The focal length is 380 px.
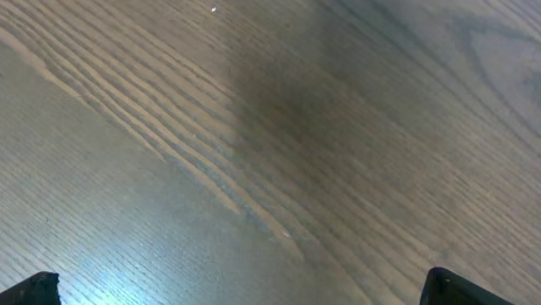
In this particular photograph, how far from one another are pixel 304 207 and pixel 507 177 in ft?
0.60

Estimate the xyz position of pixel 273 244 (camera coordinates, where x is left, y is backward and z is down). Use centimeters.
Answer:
(-0.1, -30.3, 7.4)

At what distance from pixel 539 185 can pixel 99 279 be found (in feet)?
1.24

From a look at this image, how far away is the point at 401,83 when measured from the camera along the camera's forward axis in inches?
13.47

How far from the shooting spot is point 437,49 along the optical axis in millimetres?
353

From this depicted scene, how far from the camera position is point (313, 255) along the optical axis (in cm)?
30.8

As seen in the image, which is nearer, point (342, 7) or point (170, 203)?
point (170, 203)

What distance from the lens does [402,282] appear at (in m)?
0.32

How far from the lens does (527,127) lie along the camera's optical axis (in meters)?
0.36

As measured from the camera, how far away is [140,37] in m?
0.31

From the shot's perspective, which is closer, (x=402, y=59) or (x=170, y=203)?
(x=170, y=203)

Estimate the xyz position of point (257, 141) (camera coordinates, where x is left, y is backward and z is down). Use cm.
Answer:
(1.2, -31.3, -0.9)

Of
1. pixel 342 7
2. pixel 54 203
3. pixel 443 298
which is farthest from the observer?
pixel 342 7

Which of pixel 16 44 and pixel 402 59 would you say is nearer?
pixel 16 44

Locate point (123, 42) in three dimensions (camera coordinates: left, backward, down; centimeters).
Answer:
(12.3, -30.5, -9.1)

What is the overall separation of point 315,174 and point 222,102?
3.84 inches

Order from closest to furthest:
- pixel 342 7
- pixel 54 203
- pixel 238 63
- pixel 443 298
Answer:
pixel 443 298
pixel 54 203
pixel 238 63
pixel 342 7

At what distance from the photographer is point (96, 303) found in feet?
0.90

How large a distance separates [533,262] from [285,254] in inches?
8.39

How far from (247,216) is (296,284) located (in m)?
0.07

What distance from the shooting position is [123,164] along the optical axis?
0.957ft

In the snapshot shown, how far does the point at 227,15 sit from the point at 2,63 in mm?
189

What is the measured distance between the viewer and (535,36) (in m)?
0.37
